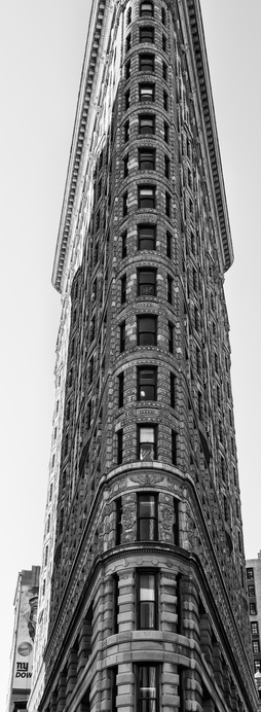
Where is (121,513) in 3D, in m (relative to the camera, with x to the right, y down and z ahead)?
(-0.41, 7.41, 41.99)

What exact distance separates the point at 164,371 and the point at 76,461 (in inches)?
808

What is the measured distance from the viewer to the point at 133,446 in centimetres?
4388

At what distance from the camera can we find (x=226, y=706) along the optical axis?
50.4m

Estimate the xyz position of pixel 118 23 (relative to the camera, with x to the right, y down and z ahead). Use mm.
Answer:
(-972, -27734, 77123)

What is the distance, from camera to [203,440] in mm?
59761

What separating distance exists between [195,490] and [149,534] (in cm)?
669

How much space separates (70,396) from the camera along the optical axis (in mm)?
78584

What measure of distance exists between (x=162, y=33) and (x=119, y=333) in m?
30.1

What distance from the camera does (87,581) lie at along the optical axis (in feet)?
147

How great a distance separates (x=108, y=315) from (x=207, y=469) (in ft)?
48.4

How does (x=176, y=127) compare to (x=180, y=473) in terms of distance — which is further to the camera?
(x=176, y=127)

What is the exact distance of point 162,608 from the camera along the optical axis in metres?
38.2

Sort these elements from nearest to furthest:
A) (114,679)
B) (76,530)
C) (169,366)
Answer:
(114,679)
(169,366)
(76,530)

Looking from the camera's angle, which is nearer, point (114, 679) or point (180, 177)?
point (114, 679)

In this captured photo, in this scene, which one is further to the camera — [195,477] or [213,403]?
[213,403]

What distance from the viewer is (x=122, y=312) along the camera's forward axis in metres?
50.2

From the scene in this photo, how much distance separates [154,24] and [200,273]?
1913 centimetres

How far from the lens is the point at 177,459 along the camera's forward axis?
4449 cm

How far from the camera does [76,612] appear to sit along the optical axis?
48896mm

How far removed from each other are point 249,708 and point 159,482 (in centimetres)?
3567

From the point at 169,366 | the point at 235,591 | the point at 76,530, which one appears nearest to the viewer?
the point at 169,366

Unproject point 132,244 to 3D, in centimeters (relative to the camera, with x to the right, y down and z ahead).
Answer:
(10, -652, 5333)
